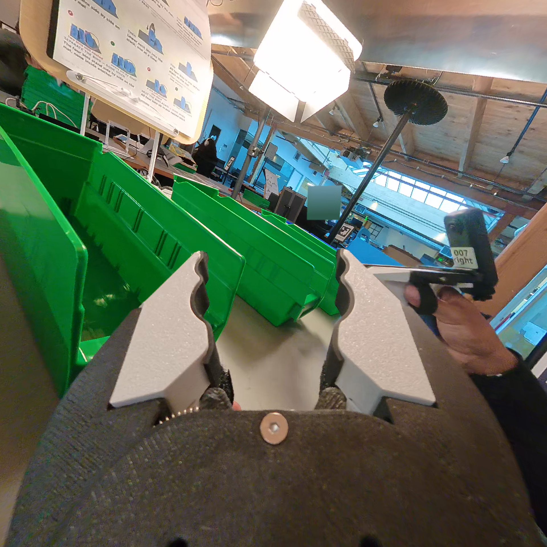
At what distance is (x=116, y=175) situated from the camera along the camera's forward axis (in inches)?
10.30

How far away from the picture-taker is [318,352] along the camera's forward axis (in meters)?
0.313

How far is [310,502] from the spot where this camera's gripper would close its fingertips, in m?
0.125

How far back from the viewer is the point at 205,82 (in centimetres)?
59.9

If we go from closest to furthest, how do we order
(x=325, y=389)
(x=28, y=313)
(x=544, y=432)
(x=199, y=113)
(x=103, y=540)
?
(x=103, y=540) → (x=325, y=389) → (x=28, y=313) → (x=544, y=432) → (x=199, y=113)

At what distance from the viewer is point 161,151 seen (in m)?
1.848

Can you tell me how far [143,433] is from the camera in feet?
0.173

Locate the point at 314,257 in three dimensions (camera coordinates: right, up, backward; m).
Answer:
(0.067, 0.025, -0.371)

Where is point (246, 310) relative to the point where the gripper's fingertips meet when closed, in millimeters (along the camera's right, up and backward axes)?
(-38, -66, -163)

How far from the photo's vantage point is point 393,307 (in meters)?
0.088

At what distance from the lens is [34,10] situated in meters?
0.378

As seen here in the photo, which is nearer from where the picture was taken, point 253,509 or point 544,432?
point 253,509

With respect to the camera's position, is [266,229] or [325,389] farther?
[266,229]

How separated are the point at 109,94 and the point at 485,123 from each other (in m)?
5.265

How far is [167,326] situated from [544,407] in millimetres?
408

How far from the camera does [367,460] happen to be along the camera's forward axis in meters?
0.045

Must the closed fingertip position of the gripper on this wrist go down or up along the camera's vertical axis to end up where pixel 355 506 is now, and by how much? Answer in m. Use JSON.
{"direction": "down", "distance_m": 0.057}

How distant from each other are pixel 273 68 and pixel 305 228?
74.98 inches

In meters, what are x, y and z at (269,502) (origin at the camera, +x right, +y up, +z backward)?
(-0.001, -0.040, -0.041)

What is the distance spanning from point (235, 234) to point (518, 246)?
1.823 metres

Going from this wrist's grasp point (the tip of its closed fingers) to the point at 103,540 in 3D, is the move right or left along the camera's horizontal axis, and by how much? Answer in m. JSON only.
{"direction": "left", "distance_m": 0.028}

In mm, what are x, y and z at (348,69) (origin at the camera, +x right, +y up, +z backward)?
(179, 485, -544)

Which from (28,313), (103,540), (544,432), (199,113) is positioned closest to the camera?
(103,540)

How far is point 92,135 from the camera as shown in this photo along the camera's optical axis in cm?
137.5

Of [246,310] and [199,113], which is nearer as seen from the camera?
[246,310]

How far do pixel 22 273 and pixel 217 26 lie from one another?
496.9cm

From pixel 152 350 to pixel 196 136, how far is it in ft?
2.347
